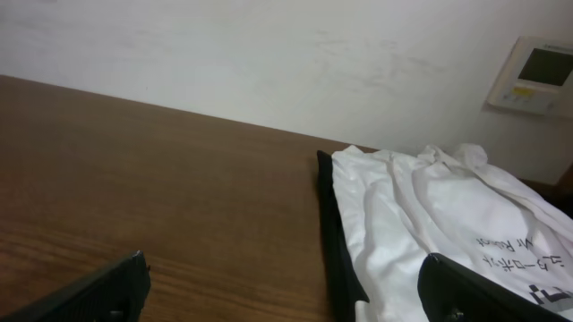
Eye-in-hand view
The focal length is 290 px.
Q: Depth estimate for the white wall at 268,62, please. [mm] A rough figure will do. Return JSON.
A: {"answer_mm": 568}
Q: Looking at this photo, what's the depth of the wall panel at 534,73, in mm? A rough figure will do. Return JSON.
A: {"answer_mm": 512}
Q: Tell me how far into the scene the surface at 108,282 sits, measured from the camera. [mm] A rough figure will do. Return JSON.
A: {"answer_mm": 73}
